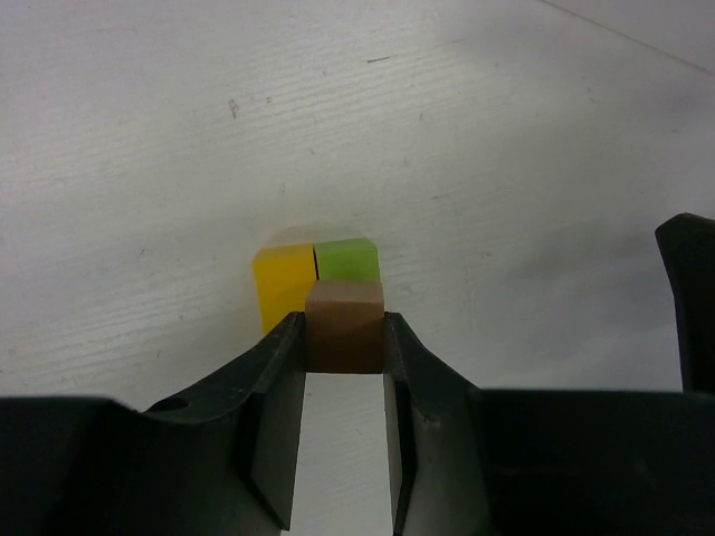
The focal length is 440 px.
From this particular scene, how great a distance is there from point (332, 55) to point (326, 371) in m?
0.126

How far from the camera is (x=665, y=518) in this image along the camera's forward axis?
0.029 m

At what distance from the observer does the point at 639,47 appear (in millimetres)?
192

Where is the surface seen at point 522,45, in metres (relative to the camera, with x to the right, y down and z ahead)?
(0.068, -0.097, 0.186)

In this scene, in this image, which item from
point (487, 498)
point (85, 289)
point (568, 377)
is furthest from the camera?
point (568, 377)

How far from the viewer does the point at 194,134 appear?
0.177 metres

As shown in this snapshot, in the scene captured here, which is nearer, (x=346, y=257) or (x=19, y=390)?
(x=346, y=257)

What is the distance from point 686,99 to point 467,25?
0.112 m

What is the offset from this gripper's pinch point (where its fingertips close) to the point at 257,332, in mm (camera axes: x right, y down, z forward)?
(-41, 4, 52)

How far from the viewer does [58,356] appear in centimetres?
19.1

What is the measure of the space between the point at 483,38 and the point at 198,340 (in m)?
0.182

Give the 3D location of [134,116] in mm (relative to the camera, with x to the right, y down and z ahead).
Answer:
(-92, -62, 173)

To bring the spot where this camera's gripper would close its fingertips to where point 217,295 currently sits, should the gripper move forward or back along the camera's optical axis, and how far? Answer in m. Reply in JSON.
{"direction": "forward", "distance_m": 0.046}

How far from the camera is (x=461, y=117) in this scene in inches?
7.46

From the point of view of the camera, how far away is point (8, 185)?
0.567ft

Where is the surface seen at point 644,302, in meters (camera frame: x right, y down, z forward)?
(0.144, 0.016, 0.223)

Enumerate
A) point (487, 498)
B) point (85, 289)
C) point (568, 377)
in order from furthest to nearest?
point (568, 377)
point (85, 289)
point (487, 498)

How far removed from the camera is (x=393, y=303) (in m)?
0.205

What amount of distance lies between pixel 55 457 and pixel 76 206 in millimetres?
179

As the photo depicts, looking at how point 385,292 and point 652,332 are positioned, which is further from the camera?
point 652,332

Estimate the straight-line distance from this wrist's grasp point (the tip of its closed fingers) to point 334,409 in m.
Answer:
0.080

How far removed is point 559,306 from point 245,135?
0.551ft

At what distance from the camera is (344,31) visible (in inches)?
6.91

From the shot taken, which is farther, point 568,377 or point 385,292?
point 568,377

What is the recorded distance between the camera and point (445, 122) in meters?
0.189

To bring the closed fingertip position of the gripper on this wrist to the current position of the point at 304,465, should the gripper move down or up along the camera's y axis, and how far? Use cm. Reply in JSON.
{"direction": "down", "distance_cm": 7.4}

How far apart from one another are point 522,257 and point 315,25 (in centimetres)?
13.7
